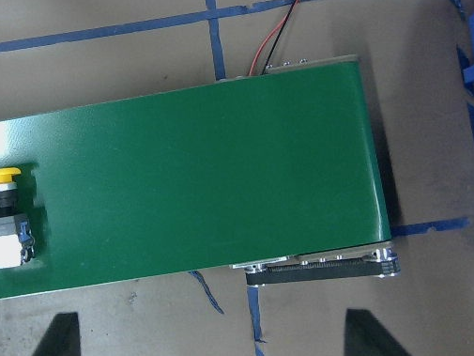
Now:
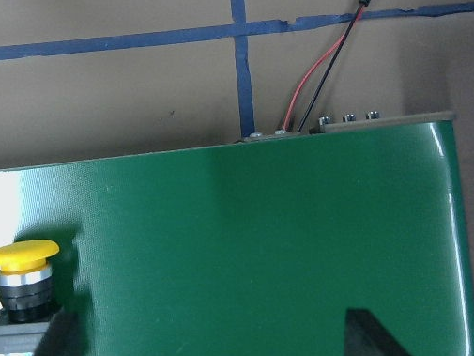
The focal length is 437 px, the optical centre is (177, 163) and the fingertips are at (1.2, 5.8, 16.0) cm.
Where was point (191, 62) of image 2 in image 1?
[177, 40]
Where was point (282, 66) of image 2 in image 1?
[245, 38]
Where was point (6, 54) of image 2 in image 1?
[42, 42]
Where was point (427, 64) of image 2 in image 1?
[351, 30]
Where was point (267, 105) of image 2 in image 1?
[235, 68]
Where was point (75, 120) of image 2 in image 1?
[94, 87]
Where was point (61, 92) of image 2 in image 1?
[83, 67]
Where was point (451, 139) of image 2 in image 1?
[356, 73]
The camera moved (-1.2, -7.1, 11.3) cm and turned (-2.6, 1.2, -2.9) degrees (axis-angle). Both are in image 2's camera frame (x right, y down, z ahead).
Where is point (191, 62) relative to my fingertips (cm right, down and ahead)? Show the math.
Match in image 1: (177, 40)
Lens distortion: small
Without the rotation = (177, 40) rotated by (2.6, -1.2, 2.9) degrees = (175, 18)
Shift in y = 18 - 62 = -44 px
Pixels from centre = 18 - 163 = -145 px
Depth = (focal length * move down - pixels from centre * move ahead) / shift = (437 * (-7.1) - (-145) * 11.3) / (-44) = (-3102.7 - (-1638.5)) / (-44) = -1464.2 / (-44) = 33.3 cm
Right of the camera = (x - centre x) * depth / focal length = (191 - 177) * 33.3 / 437 = 1.1 cm
Down from the camera = (y - centre y) * depth / focal length = (62 - 163) * 33.3 / 437 = -7.7 cm
Offset = (right, down, depth) - fingertips = (1.1, -7.7, 33.3) - (1.2, 5.8, 16.0) = (-0.1, -13.5, 17.3) cm
If I closed now, would that point be between the fingertips? no
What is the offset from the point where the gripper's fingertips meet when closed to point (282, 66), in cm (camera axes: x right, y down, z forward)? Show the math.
Match in image 1: (245, 38)
Lens distortion: small
Without the rotation = (245, 38) rotated by (2.6, -1.2, 2.9) degrees = (243, 20)
Shift in y = 20 - 66 = -46 px
Pixels from centre = 20 - 163 = -143 px
Depth = (focal length * move down - pixels from centre * move ahead) / shift = (437 * (-7.1) - (-143) * 11.3) / (-46) = (-3102.7 - (-1615.9)) / (-46) = -1486.8 / (-46) = 32.3 cm
Right of the camera = (x - centre x) * depth / focal length = (282 - 177) * 32.3 / 437 = 7.8 cm
Down from the camera = (y - centre y) * depth / focal length = (66 - 163) * 32.3 / 437 = -7.2 cm
Offset = (right, down, depth) - fingertips = (7.8, -7.2, 32.3) - (1.2, 5.8, 16.0) = (6.6, -13.0, 16.3) cm
If I closed now, would that point be between the fingertips? no
